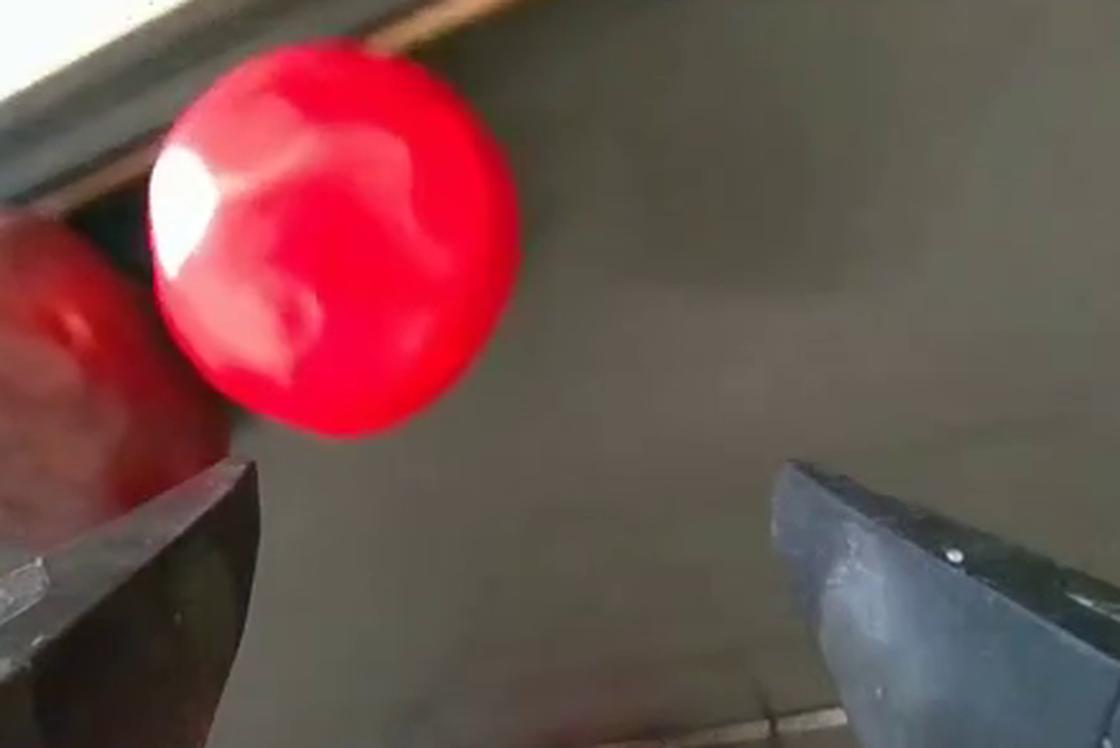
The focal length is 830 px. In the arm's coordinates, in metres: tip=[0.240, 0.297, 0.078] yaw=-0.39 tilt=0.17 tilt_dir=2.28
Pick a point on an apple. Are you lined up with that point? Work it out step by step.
Apple: pixel (6, 404)
Where the gripper would land: (545, 340)
Error right in the picture: about -0.091 m
Error up in the picture: about 0.000 m
Picture right, in the arm's axes = (cos(yaw), sin(yaw)) = (cos(-0.39), sin(-0.39)) = (0.925, -0.380)
Picture up, in the arm's axes = (-sin(yaw), cos(yaw)) = (0.380, 0.925)
Move = error right * picture right + error up * picture up = -0.091 * (0.925, -0.380) + 0.000 * (0.380, 0.925) = (-0.084, 0.035) m
New position = tip + move = (0.240, 0.297) + (-0.084, 0.035) = (0.156, 0.332) m
Length of the move = sqrt((-0.084)^2 + 0.035^2) = 0.091 m
Lined up (within 0.02 m)? 0.091 >= 0.02, so no
